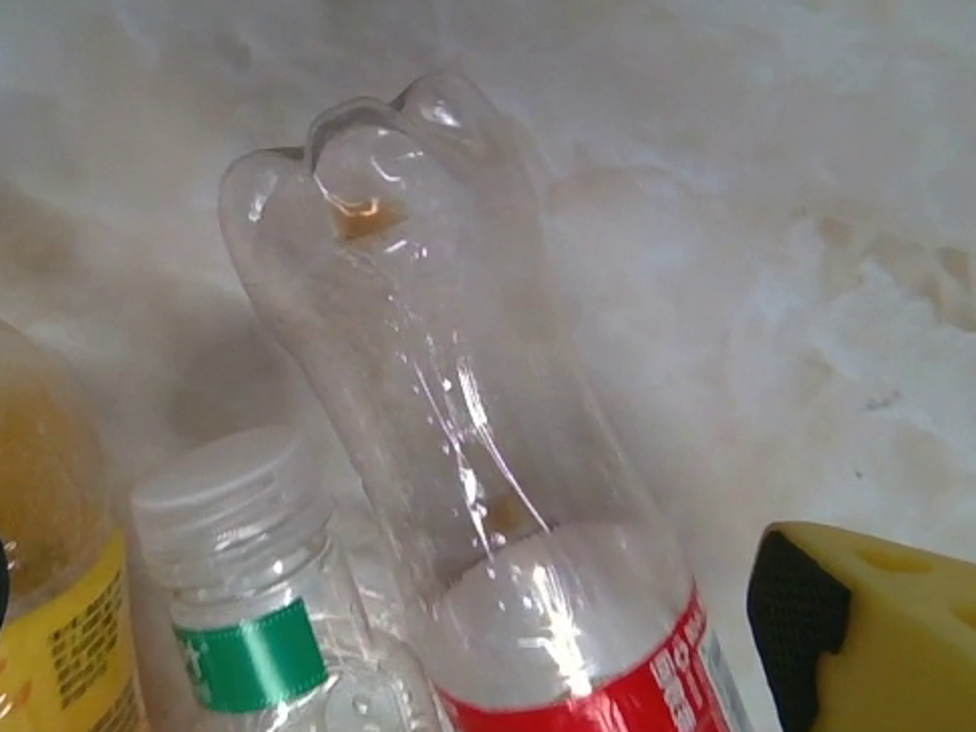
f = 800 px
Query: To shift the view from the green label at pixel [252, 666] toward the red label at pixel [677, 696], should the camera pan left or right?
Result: right
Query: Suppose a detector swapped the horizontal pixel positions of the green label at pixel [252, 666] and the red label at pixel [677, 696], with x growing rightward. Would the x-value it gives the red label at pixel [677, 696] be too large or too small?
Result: too small
